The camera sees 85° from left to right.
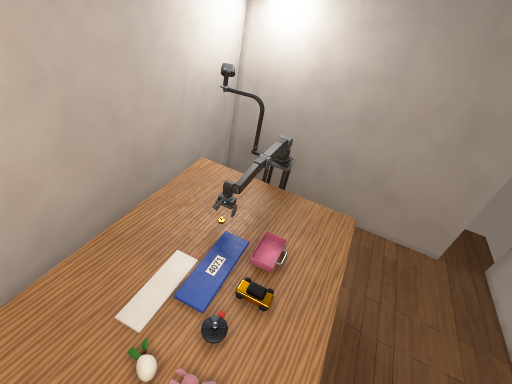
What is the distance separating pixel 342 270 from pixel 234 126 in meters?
1.976

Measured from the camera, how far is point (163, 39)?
1637 mm

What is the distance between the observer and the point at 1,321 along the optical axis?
3.503ft

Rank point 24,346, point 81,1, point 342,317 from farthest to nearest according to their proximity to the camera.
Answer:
1. point 342,317
2. point 81,1
3. point 24,346

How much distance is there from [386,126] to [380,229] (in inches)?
43.44

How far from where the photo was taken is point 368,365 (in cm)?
189.4

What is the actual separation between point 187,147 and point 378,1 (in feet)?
5.846

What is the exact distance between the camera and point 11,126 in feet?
3.559

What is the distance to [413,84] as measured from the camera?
2146 mm

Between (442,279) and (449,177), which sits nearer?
(449,177)

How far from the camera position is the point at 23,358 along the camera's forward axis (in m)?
0.988

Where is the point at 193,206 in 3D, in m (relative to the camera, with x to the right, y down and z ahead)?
(-0.391, 0.091, 1.747)

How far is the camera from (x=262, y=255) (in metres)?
1.520

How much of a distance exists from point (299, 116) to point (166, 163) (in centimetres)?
130.5

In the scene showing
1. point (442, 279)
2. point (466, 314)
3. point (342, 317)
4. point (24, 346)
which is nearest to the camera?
point (24, 346)

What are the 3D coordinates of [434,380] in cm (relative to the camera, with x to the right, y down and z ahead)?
(120.8, 127.6, 189.0)

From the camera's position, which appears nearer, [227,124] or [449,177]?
[449,177]

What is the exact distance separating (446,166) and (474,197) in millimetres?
371

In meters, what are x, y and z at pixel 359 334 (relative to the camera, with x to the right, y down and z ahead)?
(0.762, 1.049, 2.057)

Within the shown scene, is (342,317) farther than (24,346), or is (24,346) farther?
(342,317)

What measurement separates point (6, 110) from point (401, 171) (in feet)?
8.826

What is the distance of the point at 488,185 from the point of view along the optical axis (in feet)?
7.512

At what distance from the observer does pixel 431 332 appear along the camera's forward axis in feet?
7.116
